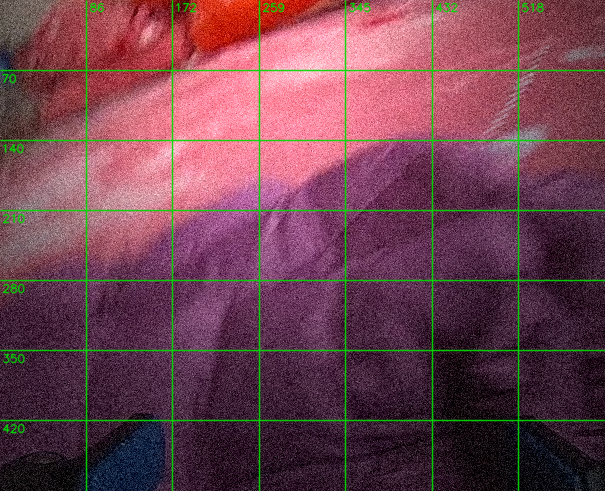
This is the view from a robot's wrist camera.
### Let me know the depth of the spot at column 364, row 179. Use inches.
9.9 in

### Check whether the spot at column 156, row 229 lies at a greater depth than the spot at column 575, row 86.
Yes

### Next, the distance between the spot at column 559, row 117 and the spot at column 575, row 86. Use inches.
2.1 in

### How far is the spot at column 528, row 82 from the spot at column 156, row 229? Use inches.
12.4 in

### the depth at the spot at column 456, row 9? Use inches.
32.2 in

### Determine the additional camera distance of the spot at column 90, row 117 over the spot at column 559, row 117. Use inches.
40.1 in

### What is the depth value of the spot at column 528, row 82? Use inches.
18.1 in

